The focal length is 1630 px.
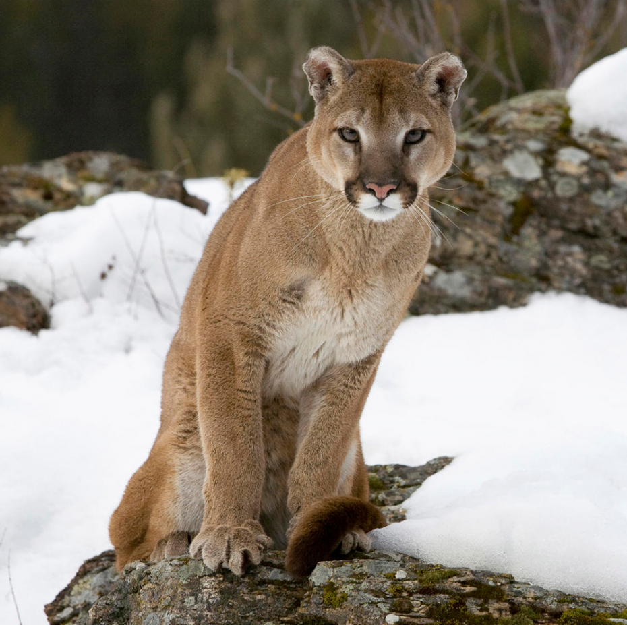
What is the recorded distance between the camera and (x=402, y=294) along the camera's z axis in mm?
7031

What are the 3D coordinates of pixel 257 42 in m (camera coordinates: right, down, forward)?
(-1.38, -6.71, 40.31)

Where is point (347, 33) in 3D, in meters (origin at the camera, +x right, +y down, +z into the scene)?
(0.80, -6.59, 38.37)

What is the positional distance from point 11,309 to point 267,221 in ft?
19.7

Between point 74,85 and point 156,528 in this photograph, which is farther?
point 74,85

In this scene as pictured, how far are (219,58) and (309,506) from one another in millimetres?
35746

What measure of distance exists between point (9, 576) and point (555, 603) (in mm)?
3720

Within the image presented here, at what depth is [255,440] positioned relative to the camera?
675 centimetres

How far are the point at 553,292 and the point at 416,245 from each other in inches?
234

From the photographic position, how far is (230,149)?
4003 centimetres

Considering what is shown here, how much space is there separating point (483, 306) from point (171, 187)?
447 centimetres

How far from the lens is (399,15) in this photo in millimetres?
18781

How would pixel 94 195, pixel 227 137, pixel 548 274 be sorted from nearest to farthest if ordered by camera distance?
pixel 548 274 → pixel 94 195 → pixel 227 137

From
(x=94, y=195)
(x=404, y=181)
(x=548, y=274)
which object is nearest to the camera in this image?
(x=404, y=181)

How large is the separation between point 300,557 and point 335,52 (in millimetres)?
2284

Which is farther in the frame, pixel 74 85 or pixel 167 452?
pixel 74 85

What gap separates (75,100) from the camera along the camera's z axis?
139 feet

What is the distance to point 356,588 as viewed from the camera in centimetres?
544

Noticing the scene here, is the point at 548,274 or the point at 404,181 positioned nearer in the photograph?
the point at 404,181

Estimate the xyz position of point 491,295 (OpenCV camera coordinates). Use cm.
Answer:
(141, -13, 1295)

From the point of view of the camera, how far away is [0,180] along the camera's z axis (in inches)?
625

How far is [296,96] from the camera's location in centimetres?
1775

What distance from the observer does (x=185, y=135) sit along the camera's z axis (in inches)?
1644
